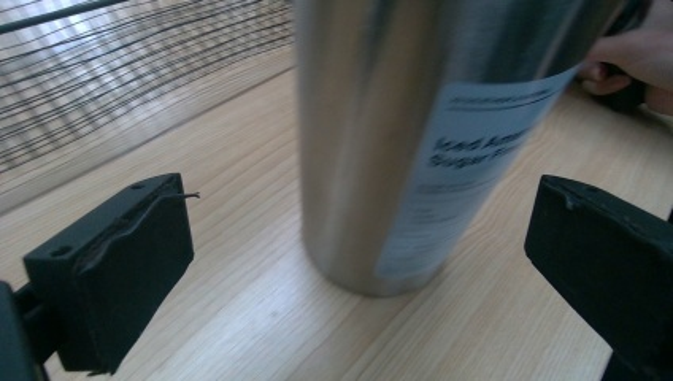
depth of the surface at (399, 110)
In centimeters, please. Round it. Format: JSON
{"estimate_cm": 10}
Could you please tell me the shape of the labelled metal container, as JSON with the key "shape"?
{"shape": "cylinder"}
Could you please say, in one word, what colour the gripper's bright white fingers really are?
Black
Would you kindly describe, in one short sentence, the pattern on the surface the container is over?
It has a light wood-grain pattern.
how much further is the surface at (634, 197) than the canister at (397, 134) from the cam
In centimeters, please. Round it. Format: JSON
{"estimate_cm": 13}
